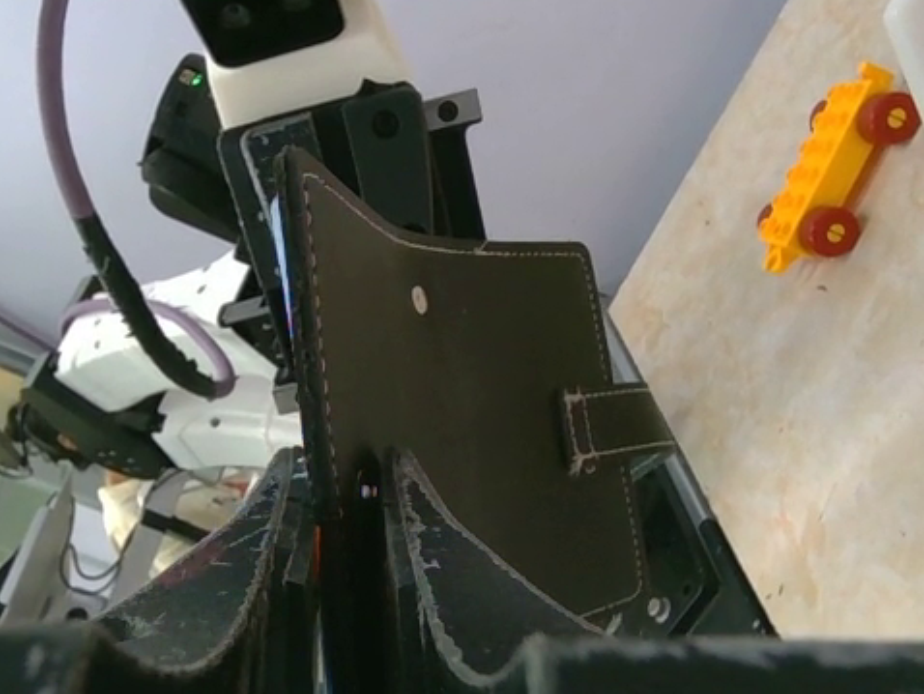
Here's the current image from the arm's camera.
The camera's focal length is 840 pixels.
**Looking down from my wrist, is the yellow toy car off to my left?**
Nope

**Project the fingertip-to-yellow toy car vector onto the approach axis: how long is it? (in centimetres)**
29.1 centimeters

